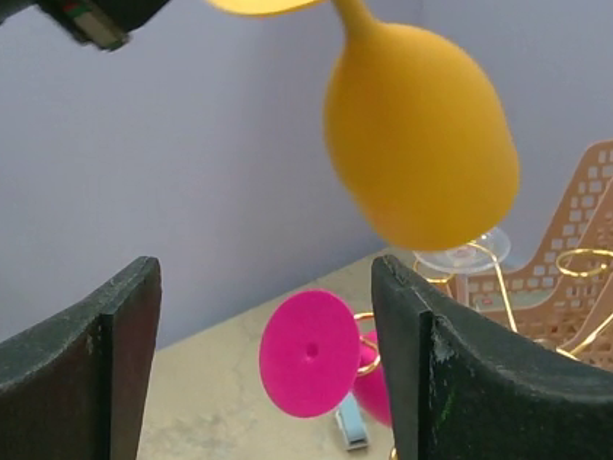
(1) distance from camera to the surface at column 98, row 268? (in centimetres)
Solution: 83.3
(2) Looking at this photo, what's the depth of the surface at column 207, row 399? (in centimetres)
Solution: 79.1
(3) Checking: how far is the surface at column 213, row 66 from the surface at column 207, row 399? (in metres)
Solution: 0.473
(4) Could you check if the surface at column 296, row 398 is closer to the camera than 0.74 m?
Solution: Yes
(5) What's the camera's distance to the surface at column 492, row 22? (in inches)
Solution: 34.1
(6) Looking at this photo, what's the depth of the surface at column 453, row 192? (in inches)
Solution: 9.3
